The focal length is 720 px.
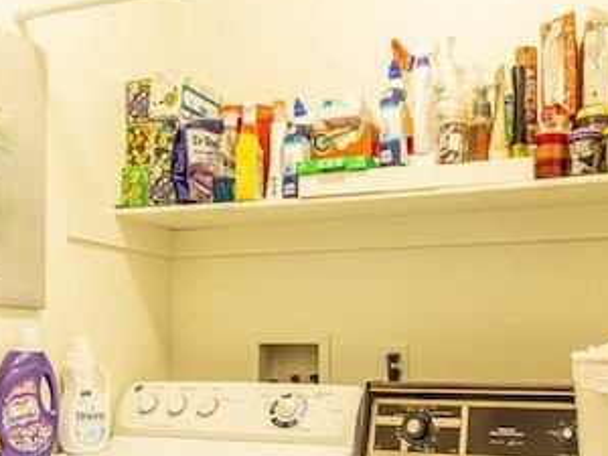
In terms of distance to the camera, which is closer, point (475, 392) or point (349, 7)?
point (475, 392)

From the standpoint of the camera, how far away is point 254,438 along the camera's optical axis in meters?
1.73

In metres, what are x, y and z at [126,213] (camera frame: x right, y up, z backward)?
(-0.48, 0.03, -2.03)

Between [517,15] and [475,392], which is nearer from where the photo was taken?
[475,392]

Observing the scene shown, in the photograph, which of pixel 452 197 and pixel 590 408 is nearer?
pixel 590 408

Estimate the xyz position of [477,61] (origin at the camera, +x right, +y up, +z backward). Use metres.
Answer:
(0.47, 0.45, -1.94)

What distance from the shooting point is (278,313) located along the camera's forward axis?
2.11 meters

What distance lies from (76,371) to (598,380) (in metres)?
1.21

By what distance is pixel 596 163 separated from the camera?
5.03 ft

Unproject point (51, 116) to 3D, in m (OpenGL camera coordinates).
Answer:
(-0.61, 0.27, -1.87)

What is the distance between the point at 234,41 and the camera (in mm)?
2308

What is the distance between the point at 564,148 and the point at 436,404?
2.09 ft

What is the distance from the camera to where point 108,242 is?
6.61ft

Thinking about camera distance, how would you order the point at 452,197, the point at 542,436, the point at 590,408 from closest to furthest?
the point at 590,408 → the point at 542,436 → the point at 452,197

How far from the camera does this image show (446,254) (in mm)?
1914

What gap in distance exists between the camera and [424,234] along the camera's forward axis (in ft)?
6.33

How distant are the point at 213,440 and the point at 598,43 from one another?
4.32ft

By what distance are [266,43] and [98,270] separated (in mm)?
845

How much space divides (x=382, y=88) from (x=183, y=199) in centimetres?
63

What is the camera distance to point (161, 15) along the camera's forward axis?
233 centimetres

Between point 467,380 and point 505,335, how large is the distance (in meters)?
0.16

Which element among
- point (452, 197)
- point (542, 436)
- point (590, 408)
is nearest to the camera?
point (590, 408)

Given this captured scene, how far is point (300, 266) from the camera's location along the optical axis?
210 centimetres
